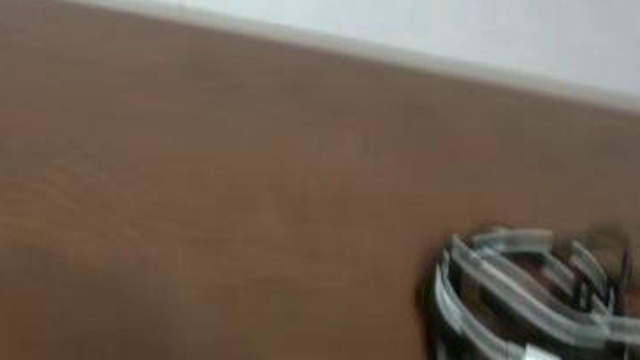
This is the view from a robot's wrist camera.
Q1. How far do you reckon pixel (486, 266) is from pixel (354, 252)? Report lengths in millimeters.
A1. 79 millimeters.

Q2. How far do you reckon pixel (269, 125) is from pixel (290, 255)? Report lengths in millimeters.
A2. 143 millimeters.

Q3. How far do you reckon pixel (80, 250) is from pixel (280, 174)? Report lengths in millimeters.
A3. 150 millimeters.

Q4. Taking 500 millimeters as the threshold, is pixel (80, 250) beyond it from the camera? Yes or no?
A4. No.

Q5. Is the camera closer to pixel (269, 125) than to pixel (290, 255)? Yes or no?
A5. No.

